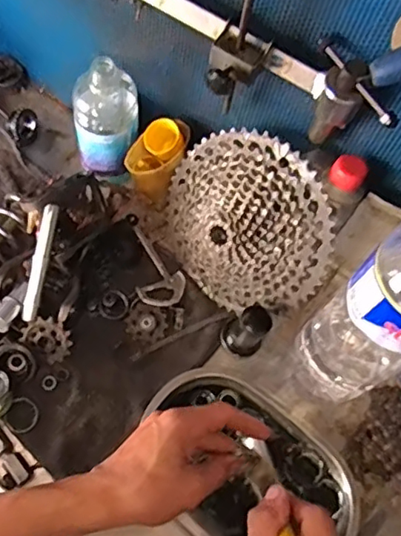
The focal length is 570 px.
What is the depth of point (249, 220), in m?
0.568
